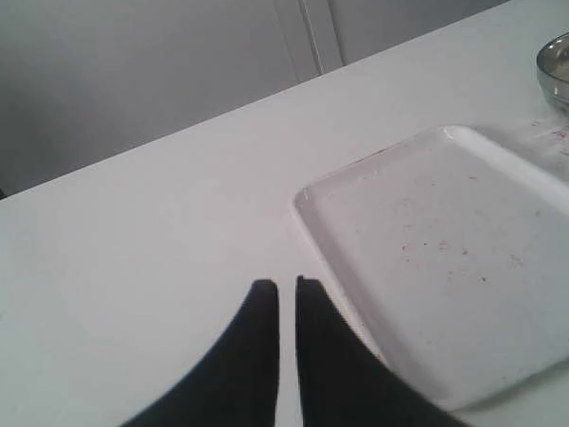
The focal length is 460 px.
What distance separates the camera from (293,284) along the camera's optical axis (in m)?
0.10

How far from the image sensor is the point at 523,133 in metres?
0.49

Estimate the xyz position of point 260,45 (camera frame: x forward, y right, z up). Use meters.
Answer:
(0.903, -0.047, 0.330)

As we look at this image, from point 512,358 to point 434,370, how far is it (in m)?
0.06

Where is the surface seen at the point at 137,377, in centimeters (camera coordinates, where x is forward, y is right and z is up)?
(40.9, -12.6, -14.0)

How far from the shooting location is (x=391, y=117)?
577mm

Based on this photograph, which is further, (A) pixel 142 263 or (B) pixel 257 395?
(A) pixel 142 263

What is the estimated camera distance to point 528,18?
66.2 cm

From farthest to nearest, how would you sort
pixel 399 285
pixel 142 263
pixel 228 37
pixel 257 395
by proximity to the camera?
pixel 228 37, pixel 142 263, pixel 399 285, pixel 257 395

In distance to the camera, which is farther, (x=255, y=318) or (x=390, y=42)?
(x=390, y=42)

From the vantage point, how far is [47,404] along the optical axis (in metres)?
0.42

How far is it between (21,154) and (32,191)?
33.6 centimetres

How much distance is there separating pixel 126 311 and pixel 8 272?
200 millimetres

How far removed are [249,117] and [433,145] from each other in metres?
0.28

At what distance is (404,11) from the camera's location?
3.033 ft

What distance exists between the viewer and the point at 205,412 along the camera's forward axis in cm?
6.4

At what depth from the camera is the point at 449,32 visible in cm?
70.1

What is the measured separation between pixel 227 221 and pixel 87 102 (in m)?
0.56

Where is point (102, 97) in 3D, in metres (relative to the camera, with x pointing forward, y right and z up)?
(0.908, -0.358, 0.230)

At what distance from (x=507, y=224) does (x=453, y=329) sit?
114mm

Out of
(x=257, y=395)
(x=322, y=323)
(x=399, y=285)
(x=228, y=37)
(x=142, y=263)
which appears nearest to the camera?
(x=257, y=395)

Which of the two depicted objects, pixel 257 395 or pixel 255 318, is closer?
pixel 257 395

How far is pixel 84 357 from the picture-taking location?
0.44 metres
